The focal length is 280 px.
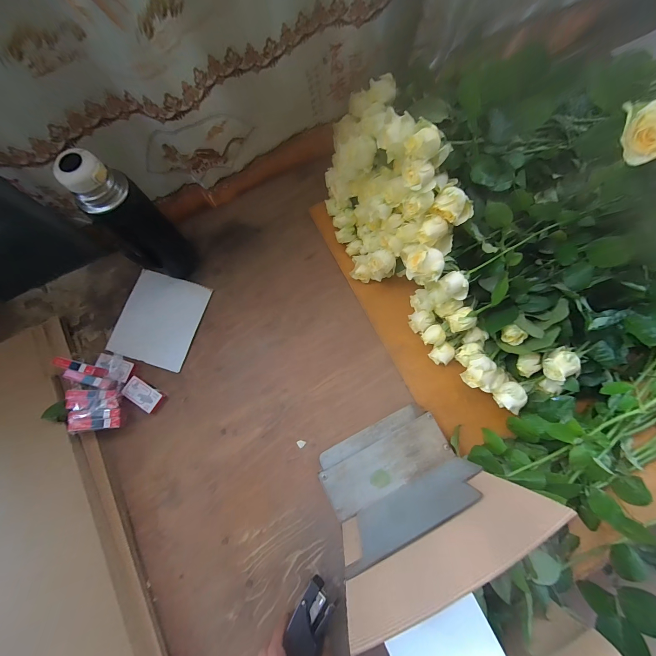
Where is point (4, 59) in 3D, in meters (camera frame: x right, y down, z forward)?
(-0.365, -0.303, 0.315)

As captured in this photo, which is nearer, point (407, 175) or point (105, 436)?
point (407, 175)

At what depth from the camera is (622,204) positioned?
17.78 inches

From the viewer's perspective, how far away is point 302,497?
480mm

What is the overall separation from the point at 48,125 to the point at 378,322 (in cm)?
57.0

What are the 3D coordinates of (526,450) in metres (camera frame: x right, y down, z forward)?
(0.318, 0.197, 0.447)

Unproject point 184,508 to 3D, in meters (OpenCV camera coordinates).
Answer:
(-0.243, 0.306, 0.474)

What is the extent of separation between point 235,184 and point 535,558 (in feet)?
2.662

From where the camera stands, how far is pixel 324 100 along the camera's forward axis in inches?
20.62

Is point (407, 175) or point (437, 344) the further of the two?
point (437, 344)

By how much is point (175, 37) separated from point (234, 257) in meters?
0.320

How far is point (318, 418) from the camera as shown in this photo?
508mm

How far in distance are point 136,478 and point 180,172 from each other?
1.852ft

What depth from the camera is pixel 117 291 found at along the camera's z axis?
57.7 cm

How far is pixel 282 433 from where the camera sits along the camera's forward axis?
50.3 centimetres

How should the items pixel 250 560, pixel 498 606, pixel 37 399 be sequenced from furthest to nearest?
pixel 37 399, pixel 250 560, pixel 498 606

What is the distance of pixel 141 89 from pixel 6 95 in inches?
5.84

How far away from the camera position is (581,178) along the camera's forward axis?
18.84 inches

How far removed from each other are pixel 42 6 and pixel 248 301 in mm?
416

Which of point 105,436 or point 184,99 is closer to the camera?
point 184,99

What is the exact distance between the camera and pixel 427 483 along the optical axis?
422 millimetres

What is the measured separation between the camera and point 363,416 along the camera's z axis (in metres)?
0.506

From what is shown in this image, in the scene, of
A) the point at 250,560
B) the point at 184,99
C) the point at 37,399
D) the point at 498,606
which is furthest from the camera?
the point at 37,399
